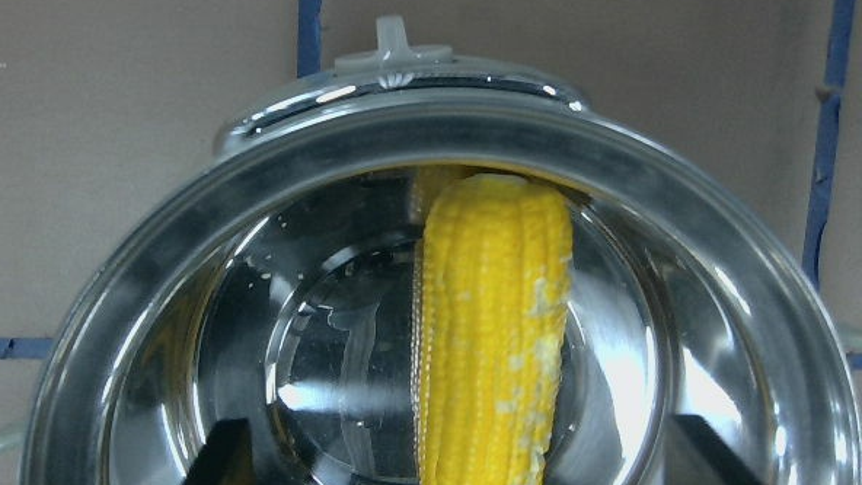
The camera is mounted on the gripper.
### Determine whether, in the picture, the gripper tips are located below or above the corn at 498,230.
below

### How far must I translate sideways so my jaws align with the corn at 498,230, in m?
right by 0.019 metres

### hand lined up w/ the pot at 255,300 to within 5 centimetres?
no

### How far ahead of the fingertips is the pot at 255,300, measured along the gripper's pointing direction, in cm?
10.7 centimetres

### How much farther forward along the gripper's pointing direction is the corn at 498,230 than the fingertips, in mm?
63 millimetres

